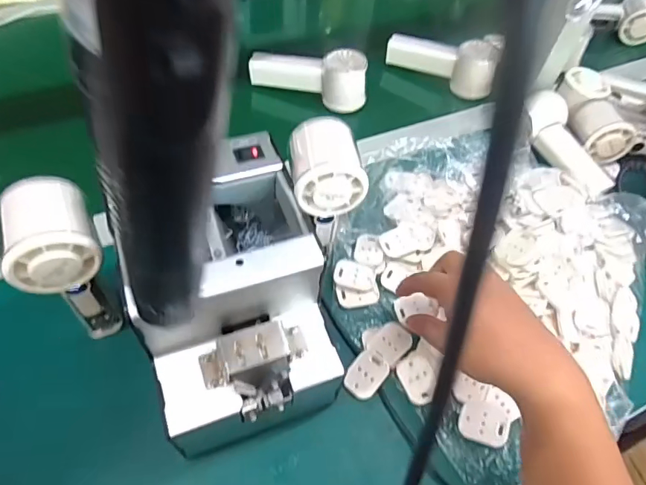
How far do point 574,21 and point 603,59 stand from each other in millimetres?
515

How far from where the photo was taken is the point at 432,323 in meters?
0.38

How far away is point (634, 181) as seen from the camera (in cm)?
53.2

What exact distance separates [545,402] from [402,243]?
215 mm

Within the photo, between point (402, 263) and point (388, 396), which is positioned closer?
point (388, 396)

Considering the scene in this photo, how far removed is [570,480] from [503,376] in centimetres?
7.0

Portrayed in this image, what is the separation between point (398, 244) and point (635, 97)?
1.217 feet

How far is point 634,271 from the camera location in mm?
475

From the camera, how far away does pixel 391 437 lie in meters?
0.39

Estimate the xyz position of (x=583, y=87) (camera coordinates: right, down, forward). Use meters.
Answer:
(0.314, -0.187, 0.563)

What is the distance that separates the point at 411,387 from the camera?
397mm

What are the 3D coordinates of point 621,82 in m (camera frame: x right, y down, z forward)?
(0.376, -0.202, 0.589)

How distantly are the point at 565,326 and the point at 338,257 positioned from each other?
218 millimetres

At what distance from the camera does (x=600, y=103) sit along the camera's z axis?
1.859 ft

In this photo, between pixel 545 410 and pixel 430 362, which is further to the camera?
pixel 430 362

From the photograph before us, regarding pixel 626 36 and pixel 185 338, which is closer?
pixel 185 338

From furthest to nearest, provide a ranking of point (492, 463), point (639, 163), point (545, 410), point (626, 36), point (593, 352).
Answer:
1. point (626, 36)
2. point (639, 163)
3. point (593, 352)
4. point (492, 463)
5. point (545, 410)

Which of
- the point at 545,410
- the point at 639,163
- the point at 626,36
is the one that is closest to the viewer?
the point at 545,410

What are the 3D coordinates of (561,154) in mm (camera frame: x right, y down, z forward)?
(280, -103, 549)

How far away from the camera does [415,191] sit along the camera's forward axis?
1.694ft

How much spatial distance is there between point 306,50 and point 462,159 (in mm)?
582

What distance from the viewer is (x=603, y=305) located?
44.9 centimetres

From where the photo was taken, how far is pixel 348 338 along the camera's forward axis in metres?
0.43
